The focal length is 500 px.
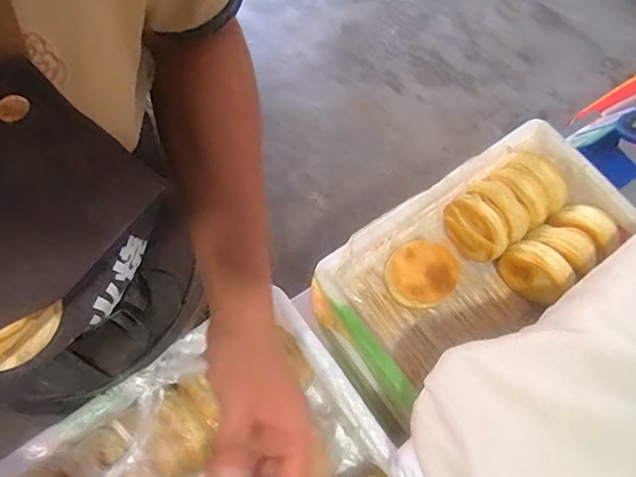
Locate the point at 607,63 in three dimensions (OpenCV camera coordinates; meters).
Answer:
(1.172, -0.709, 2.026)

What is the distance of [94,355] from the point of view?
406mm

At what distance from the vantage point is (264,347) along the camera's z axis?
13.41 inches

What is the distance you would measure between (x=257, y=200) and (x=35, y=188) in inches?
7.05

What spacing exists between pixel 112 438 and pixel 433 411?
342mm

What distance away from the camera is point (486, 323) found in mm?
705

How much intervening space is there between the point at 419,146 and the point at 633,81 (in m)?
0.80

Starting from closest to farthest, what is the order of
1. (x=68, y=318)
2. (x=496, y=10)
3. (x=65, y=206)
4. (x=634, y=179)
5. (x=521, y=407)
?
1. (x=65, y=206)
2. (x=68, y=318)
3. (x=521, y=407)
4. (x=634, y=179)
5. (x=496, y=10)

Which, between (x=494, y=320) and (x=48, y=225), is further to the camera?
(x=494, y=320)

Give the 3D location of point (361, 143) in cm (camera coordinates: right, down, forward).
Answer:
(15.7, -34.5, 180.9)

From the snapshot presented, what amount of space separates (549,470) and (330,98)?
1646mm

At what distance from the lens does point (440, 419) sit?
18.06 inches

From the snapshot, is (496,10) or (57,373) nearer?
(57,373)

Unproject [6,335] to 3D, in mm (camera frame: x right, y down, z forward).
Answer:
(-178, 55, 283)

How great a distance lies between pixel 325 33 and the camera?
2.01 meters

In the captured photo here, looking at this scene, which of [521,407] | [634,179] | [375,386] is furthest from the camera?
[634,179]

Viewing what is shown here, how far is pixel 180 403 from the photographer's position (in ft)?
1.81

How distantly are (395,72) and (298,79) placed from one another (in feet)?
1.24

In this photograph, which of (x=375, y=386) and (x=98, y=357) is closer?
(x=98, y=357)

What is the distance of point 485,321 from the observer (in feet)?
2.32

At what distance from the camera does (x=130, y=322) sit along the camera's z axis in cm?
40.6

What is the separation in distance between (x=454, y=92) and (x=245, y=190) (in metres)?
1.71

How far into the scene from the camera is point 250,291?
0.36 meters
